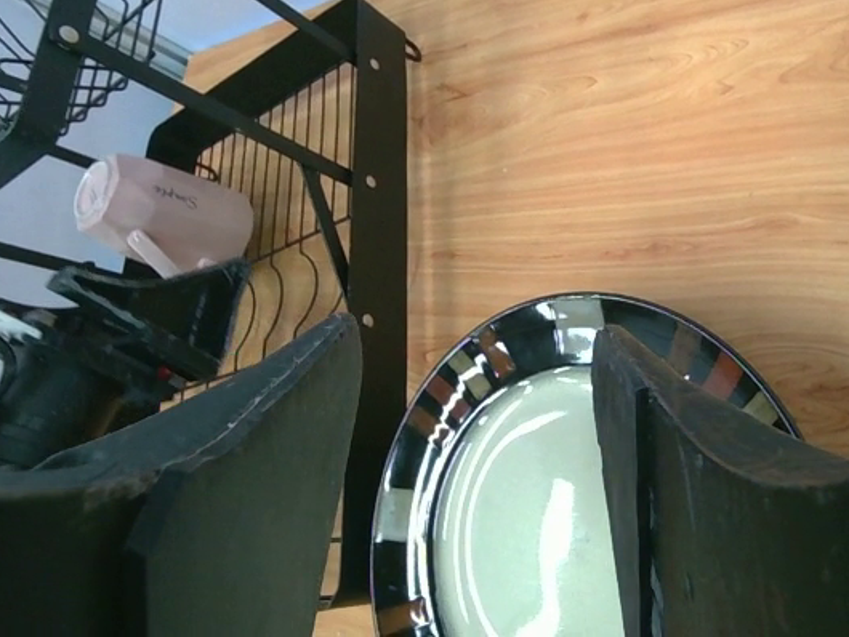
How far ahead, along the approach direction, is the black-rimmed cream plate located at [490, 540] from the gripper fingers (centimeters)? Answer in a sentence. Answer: Along the tool axis, the black-rimmed cream plate located at [490, 540] sits beyond the tool tip by 2.1 cm.
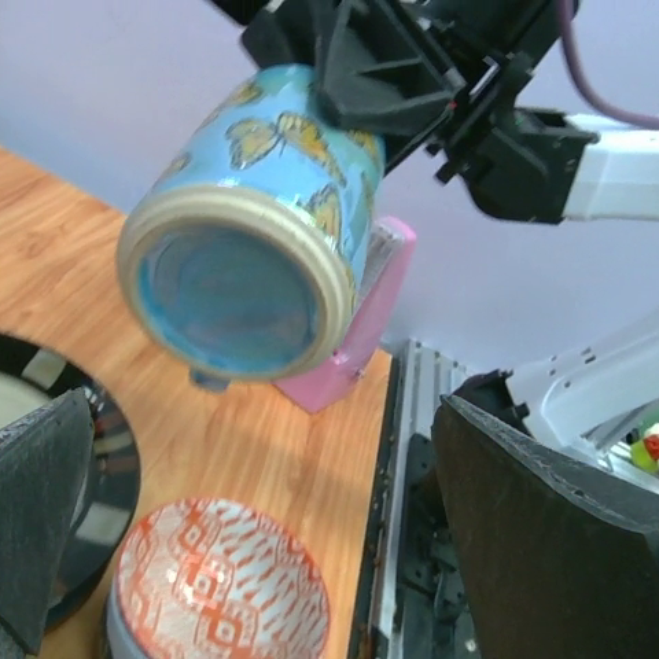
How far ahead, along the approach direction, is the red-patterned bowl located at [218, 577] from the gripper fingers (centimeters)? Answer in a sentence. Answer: Along the tool axis, the red-patterned bowl located at [218, 577] sits beyond the tool tip by 3.1 cm.
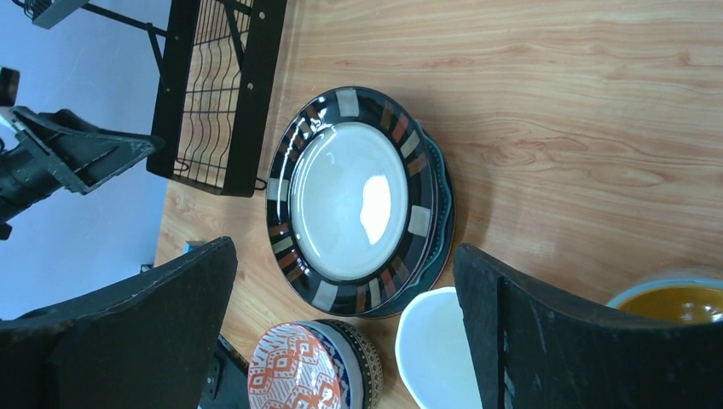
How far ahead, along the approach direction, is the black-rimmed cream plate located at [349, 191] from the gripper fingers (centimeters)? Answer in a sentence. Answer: Along the tool axis, the black-rimmed cream plate located at [349, 191] sits beyond the tool tip by 16.5 cm.
